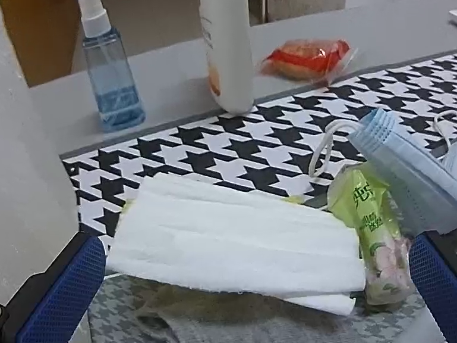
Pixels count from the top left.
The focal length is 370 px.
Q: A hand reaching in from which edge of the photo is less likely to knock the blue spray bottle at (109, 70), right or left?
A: right
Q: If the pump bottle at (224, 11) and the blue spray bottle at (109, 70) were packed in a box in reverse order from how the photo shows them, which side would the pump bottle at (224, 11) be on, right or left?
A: left
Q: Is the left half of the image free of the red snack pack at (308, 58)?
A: yes
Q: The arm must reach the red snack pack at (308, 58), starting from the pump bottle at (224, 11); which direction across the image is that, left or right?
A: right
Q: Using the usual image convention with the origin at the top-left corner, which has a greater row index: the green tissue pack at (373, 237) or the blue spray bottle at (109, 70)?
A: the green tissue pack
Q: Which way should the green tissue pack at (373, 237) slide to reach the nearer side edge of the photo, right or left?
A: right
